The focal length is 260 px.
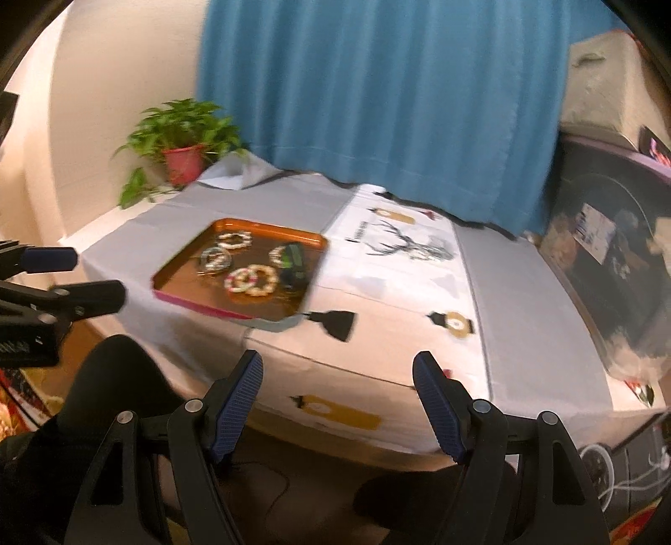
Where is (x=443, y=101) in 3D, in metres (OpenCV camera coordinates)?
(0.301, -0.512, 0.546)

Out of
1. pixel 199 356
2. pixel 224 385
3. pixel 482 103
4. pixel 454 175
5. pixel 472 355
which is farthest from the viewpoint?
pixel 454 175

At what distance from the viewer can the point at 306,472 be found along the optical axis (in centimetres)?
56.9

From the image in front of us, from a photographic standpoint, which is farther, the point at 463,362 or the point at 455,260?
the point at 455,260

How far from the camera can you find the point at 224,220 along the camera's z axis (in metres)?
0.506

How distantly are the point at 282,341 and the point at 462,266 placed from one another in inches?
16.39

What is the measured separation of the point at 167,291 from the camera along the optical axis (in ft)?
1.121

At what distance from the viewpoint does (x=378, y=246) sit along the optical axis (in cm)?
52.7

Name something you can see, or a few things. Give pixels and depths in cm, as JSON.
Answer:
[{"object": "orange tray", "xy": [176, 261], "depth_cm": 38.7}, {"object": "potted plant", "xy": [182, 161], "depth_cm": 61.9}]

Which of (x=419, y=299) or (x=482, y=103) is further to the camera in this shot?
(x=482, y=103)

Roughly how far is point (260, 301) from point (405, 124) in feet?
2.144

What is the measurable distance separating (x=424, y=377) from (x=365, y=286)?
1.039ft

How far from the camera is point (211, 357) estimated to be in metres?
0.344

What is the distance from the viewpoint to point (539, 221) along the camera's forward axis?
0.677 m

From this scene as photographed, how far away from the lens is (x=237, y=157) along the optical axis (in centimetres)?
68.8

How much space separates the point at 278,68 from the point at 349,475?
1.266m

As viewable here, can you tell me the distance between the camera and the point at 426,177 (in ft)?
2.272

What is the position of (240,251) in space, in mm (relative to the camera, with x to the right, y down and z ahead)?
(-175, -58, 446)
